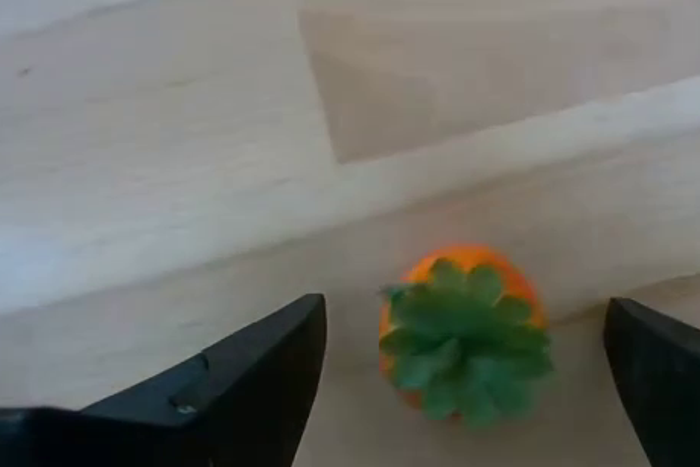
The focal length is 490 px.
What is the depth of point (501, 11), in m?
0.106
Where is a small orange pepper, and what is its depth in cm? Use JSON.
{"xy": [458, 332], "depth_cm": 8.6}
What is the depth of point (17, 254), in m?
0.119
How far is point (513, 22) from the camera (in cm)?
10.6
